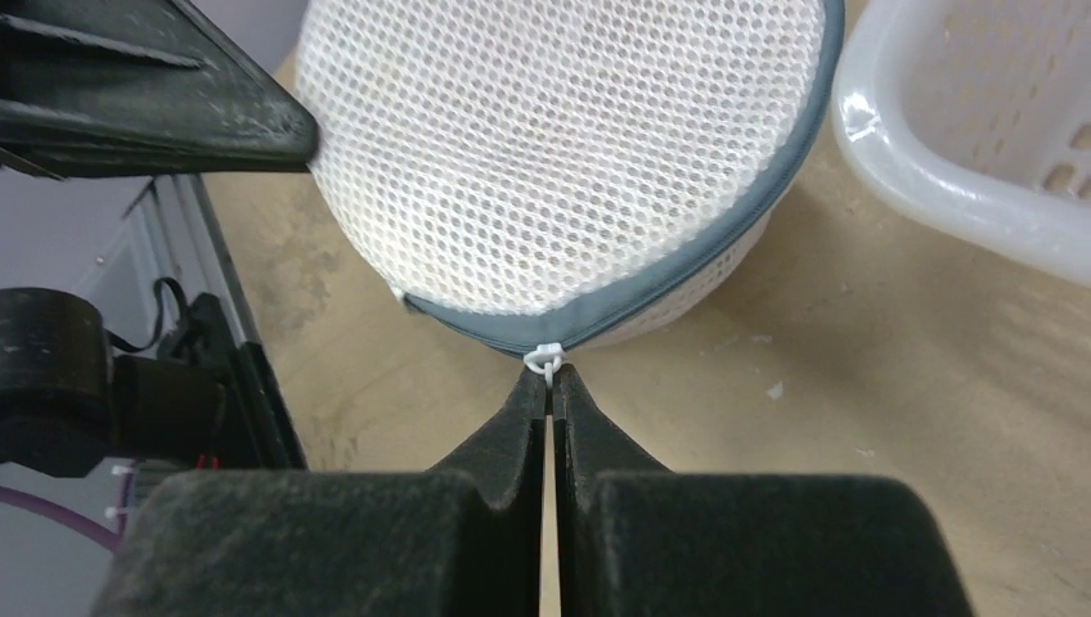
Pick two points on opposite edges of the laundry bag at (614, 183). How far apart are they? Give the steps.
Actual span ≈ 12.5 cm
Edges: (318, 183), (789, 183)
Span in the image = 789 − 318 = 471 px
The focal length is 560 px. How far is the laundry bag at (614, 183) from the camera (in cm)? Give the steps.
Distance from the camera = focal length × actual span / span in the image = 560 × 12.5 / 471 = 14.9 cm
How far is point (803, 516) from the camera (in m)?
0.033
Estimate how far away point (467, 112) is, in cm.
15.9
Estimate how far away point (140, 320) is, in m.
0.477
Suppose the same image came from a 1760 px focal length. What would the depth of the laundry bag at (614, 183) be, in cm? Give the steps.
Distance from the camera = focal length × actual span / span in the image = 1760 × 12.5 / 471 = 46.7 cm
